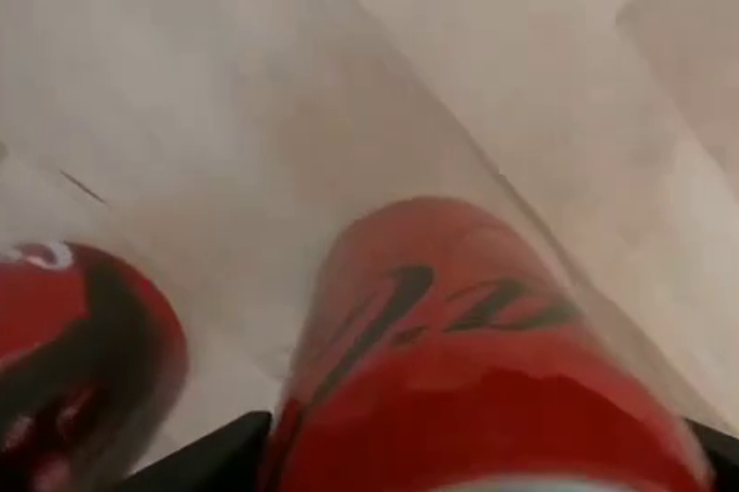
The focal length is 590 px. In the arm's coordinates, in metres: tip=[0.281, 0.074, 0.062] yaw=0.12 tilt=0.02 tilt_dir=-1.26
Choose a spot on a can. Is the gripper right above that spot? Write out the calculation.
Can: at (9, 369)
Spot straight below the gripper: (443, 304)
Offset right in the image ≈ -0.087 m
Offset up in the image ≈ 0.008 m, after correcting for the viewing angle (in raw pixels, the point is below the landing spot)
Image right, in the arm's axes = (cos(yaw), sin(yaw)) = (cos(0.12), sin(0.12)) = (0.993, 0.120)
Image up, in the arm's axes = (-sin(yaw), cos(yaw)) = (-0.120, 0.993)
Move = offset right · image right + offset up · image up = -0.087 · (0.993, 0.120) + 0.008 · (-0.120, 0.993) = (-0.087, -0.002) m
Target = tip + move = (0.281, 0.074) + (-0.087, -0.002) = (0.194, 0.072) m
Length of the move = √((-0.087)² + (-0.002)²) = 0.087 m
Lined up (within 0.02 m)? 0.087 ≥ 0.02, so no
